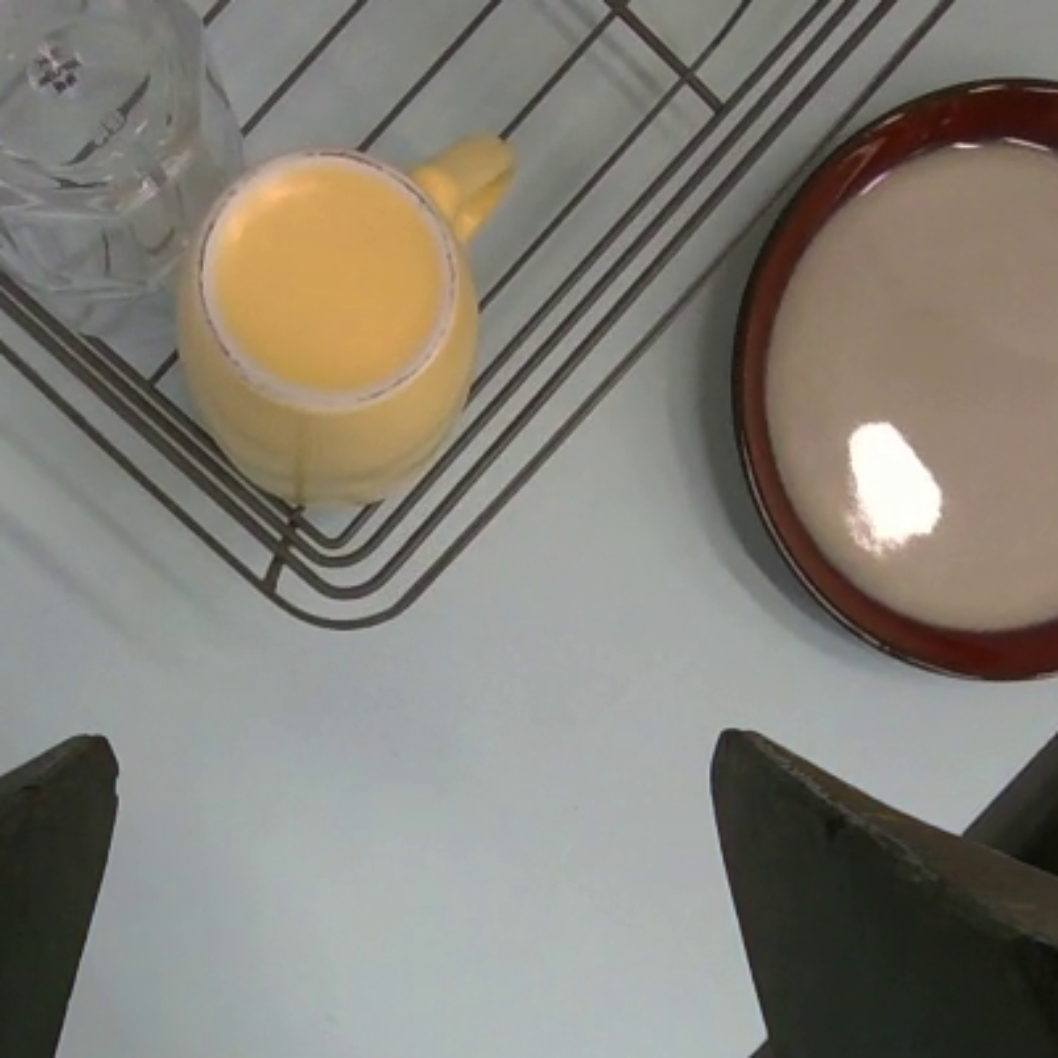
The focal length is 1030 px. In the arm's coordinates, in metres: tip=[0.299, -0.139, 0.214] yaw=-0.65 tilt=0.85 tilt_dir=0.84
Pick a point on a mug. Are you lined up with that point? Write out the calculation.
Mug: at (328, 299)
Where the gripper would land if lowered straight down: (364, 665)
Error right in the picture: about -0.011 m
Error up in the picture: about 0.086 m
Picture right, in the arm's axes = (cos(yaw), sin(yaw)) = (cos(-0.65), sin(-0.65)) = (0.796, -0.605)
Picture up, in the arm's axes = (-sin(yaw), cos(yaw)) = (0.605, 0.796)
Move = error right * picture right + error up * picture up = -0.011 * (0.796, -0.605) + 0.086 * (0.605, 0.796) = (0.043, 0.075) m
New position = tip + move = (0.299, -0.139) + (0.043, 0.075) = (0.342, -0.064) m
Distance to move = sqrt(0.043^2 + 0.075^2) = 0.086 m
Lined up (within 0.02 m)? 0.086 >= 0.02, so no
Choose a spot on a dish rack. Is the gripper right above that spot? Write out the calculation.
Dish rack: at (645, 109)
Where the gripper would land if lowered straight down: (364, 665)
Error right in the picture: about 0.097 m
Error up in the picture: about 0.188 m
Picture right, in the arm's axes = (cos(yaw), sin(yaw)) = (cos(-0.65), sin(-0.65)) = (0.796, -0.605)
Picture up, in the arm's axes = (-sin(yaw), cos(yaw)) = (0.605, 0.796)
Move = error right * picture right + error up * picture up = 0.097 * (0.796, -0.605) + 0.188 * (0.605, 0.796) = (0.191, 0.091) m
New position = tip + move = (0.299, -0.139) + (0.191, 0.091) = (0.490, -0.048) m
Distance to move = sqrt(0.191^2 + 0.091^2) = 0.212 m
Lined up (within 0.02 m)? 0.212 >= 0.02, so no
